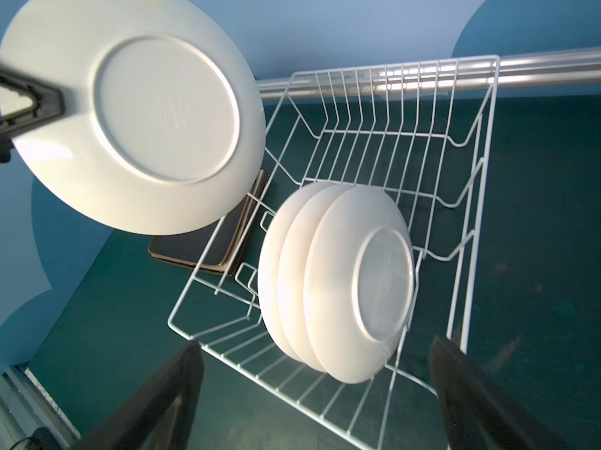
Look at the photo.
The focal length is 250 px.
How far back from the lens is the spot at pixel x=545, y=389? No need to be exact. 27 cm, roughly.
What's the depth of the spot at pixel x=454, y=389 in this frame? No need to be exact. The spot at pixel x=454, y=389 sits about 8 cm away.
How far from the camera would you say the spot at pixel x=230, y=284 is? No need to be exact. Around 47 cm.
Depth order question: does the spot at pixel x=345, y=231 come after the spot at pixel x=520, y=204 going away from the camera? nope
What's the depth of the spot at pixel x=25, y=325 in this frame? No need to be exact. The depth is 64 cm.
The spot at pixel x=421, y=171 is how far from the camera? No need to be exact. Depth: 41 cm.
